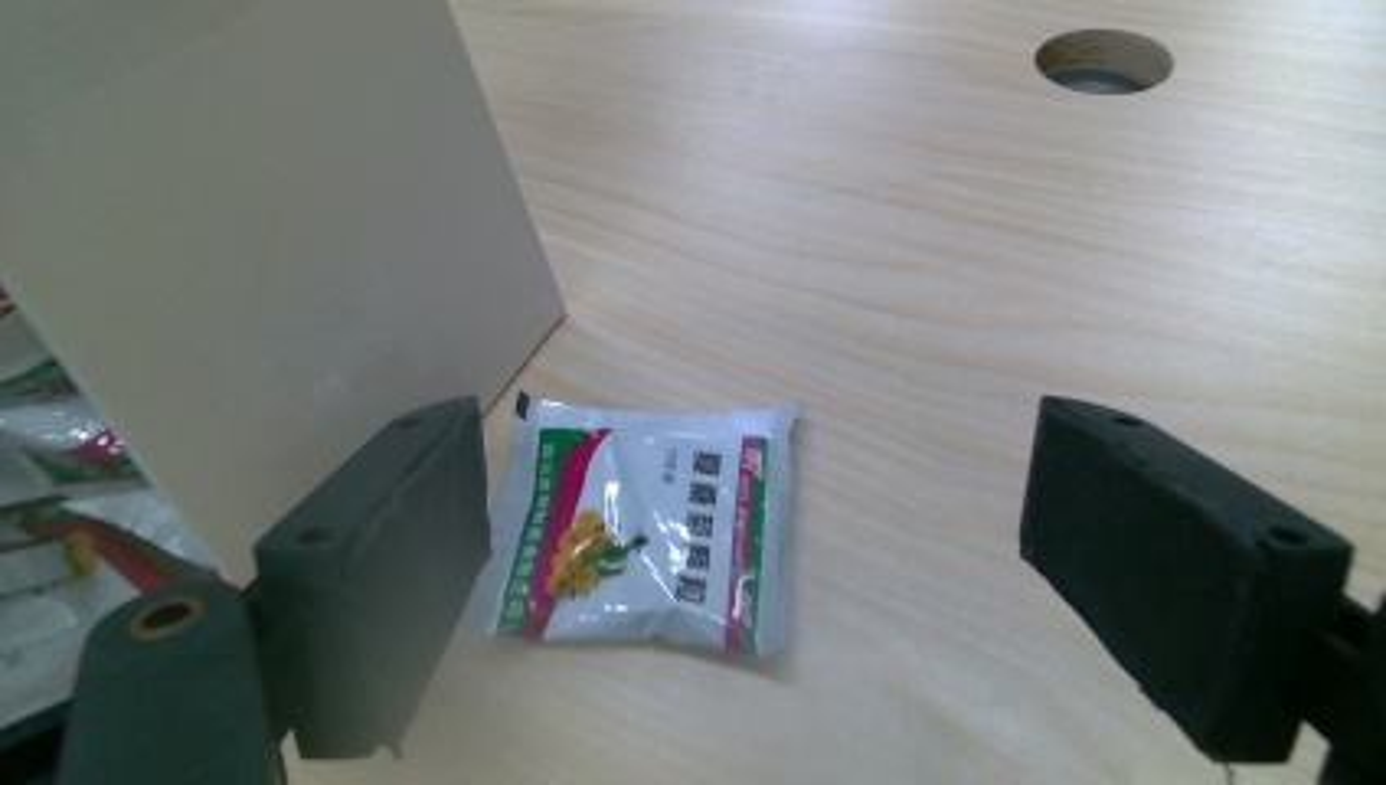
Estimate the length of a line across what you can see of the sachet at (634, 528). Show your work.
Physical span ≈ 6.2 cm
Opposite edges: (629, 640), (640, 414)
Apparent span = √((640 - 629)² + (640 - 414)²) = 226 px
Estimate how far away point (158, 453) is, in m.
0.132
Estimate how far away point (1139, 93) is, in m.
0.265
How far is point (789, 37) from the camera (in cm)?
32.2
